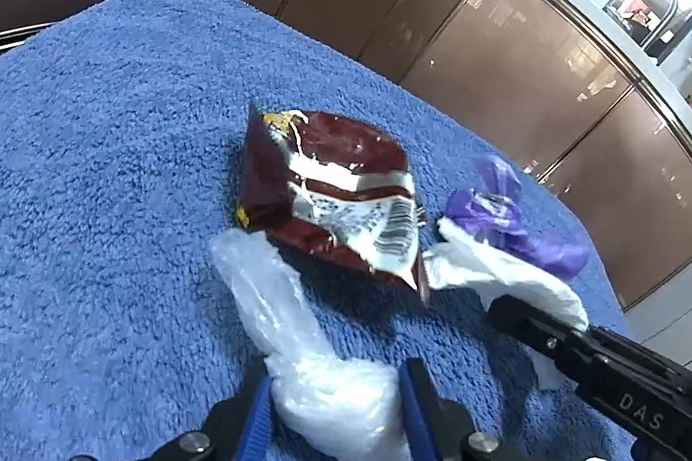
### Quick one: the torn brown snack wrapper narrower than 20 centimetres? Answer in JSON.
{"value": true}

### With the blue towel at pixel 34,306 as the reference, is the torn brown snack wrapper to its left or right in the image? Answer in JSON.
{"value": "right"}

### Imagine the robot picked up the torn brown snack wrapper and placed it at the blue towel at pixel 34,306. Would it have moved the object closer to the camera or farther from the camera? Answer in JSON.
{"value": "closer"}

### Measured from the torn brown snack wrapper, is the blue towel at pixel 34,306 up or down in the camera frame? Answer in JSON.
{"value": "down"}

